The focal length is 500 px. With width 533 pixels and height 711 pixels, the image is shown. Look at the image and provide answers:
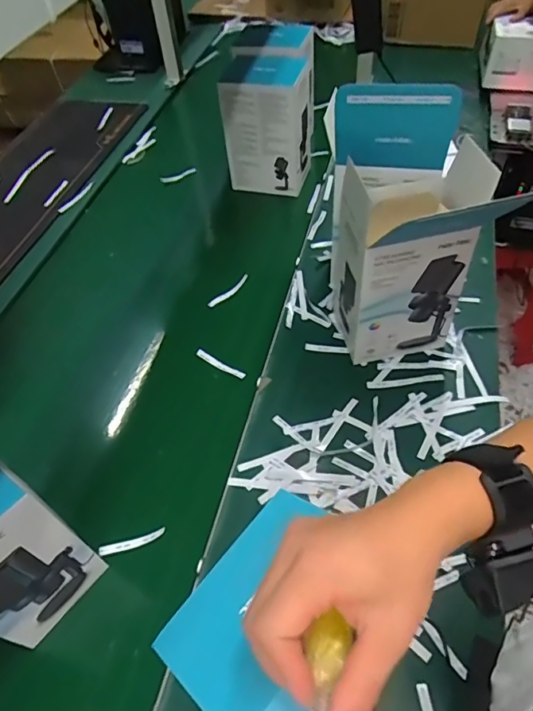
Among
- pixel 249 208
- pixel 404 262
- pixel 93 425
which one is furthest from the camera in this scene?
pixel 249 208

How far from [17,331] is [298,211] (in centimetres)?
64.6

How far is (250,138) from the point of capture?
3.192ft

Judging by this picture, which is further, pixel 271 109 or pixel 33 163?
pixel 33 163

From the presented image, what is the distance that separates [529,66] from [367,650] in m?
1.319

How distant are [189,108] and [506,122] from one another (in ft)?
2.991

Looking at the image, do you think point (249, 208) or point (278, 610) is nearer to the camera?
point (278, 610)

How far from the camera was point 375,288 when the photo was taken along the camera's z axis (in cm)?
65.0

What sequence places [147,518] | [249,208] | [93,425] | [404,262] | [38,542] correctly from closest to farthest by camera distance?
[38,542] < [404,262] < [147,518] < [93,425] < [249,208]

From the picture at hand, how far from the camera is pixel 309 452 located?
0.681 metres

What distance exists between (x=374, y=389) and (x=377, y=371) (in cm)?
3.2

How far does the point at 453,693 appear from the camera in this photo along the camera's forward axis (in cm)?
50.7

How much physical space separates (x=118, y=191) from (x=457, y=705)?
3.637ft

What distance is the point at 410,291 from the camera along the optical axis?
66.9 centimetres

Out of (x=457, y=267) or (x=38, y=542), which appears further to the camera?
(x=457, y=267)

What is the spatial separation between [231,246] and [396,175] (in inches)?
24.79

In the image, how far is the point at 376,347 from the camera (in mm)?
745

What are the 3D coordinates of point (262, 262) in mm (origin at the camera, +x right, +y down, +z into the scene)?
(-11, -235, 1252)

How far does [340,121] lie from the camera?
2.080 ft

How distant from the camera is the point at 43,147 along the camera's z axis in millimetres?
1219

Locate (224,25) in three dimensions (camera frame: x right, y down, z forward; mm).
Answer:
(-136, -1073, 1615)

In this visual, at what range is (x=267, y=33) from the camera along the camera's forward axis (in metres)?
1.002

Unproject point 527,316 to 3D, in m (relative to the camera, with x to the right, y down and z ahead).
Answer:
(0.804, -0.121, 1.530)
